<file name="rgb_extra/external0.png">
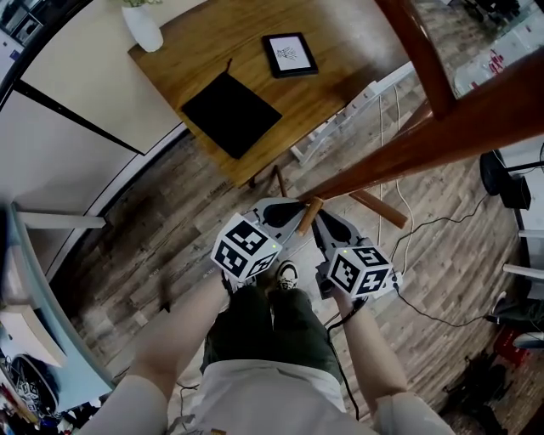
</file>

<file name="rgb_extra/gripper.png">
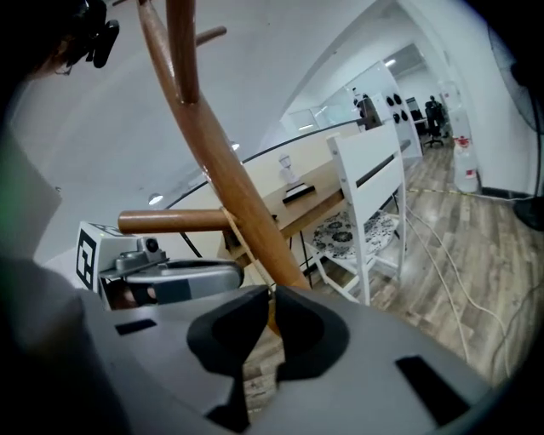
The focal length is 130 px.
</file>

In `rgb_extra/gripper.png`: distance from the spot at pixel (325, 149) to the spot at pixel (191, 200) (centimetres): 106.0
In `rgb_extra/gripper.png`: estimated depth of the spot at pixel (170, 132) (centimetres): 252.6
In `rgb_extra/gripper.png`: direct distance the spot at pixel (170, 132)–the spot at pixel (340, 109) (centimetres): 482.2
